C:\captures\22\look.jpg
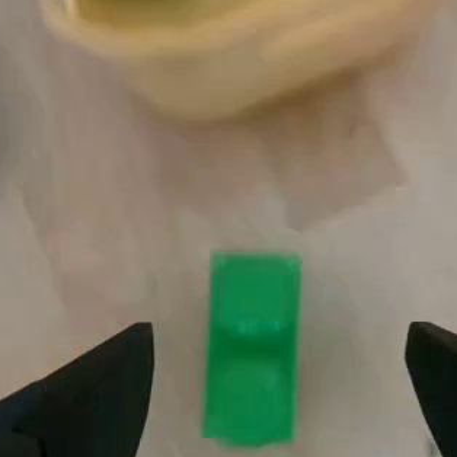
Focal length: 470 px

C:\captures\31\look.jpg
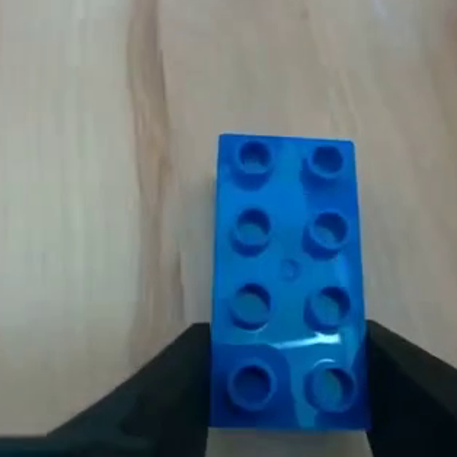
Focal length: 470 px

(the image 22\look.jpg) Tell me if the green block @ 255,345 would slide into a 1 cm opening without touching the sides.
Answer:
no
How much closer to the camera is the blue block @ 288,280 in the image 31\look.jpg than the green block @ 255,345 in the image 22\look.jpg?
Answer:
5.1 cm
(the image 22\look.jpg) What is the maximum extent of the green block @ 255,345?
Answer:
6.1 cm
